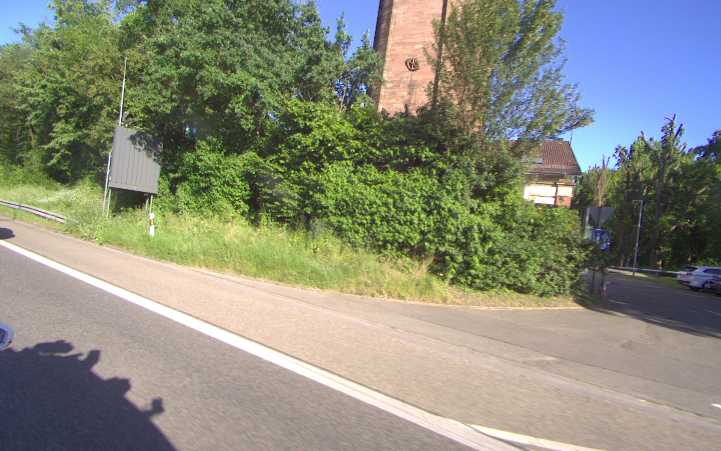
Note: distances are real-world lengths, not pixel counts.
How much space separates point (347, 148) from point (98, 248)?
907 centimetres

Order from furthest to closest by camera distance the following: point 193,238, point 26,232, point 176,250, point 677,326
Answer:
point 26,232
point 193,238
point 176,250
point 677,326

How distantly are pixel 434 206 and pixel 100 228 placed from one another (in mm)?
12530

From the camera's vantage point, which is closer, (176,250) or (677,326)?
(677,326)

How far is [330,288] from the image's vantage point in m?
9.26

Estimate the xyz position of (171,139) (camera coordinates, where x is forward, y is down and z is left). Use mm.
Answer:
(22781, -5680, 11721)

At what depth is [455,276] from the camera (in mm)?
9600

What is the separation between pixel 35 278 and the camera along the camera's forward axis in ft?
22.5

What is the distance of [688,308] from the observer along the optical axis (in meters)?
12.1

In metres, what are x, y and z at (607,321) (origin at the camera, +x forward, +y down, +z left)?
(8.89, 1.98, -5.88)

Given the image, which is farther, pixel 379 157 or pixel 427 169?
pixel 379 157

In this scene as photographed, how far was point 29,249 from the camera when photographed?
1022cm

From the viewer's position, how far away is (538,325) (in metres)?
8.00

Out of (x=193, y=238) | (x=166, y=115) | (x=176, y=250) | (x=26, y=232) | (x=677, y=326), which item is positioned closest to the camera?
(x=677, y=326)

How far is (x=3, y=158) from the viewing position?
36.4 metres

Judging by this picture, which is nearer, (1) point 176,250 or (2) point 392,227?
(2) point 392,227

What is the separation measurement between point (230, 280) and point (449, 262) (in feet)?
18.6

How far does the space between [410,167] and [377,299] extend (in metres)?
4.25

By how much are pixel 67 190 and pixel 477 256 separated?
96.8 feet

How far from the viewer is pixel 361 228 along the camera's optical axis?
11066 millimetres

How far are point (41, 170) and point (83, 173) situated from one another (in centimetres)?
613

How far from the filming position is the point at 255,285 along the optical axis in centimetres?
925

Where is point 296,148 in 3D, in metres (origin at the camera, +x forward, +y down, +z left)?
(13.68, -3.09, 2.42)
